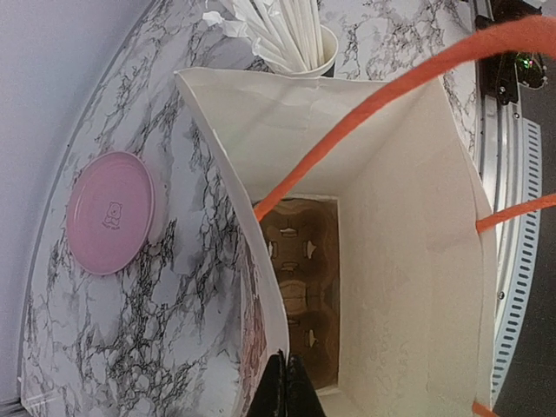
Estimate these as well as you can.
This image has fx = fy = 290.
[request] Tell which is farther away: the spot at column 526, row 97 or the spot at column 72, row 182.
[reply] spot at column 72, row 182
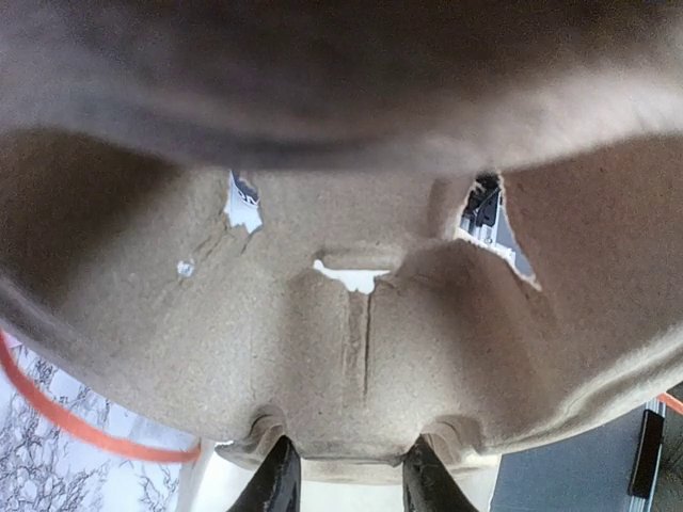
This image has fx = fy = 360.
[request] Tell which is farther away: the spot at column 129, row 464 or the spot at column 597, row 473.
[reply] spot at column 597, row 473
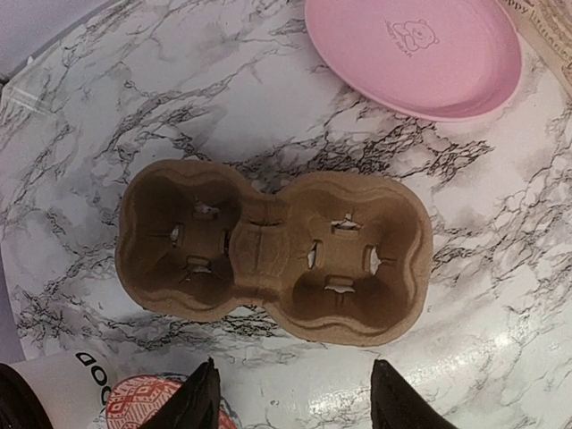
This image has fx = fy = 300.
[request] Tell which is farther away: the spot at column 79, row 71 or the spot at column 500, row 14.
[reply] spot at column 79, row 71
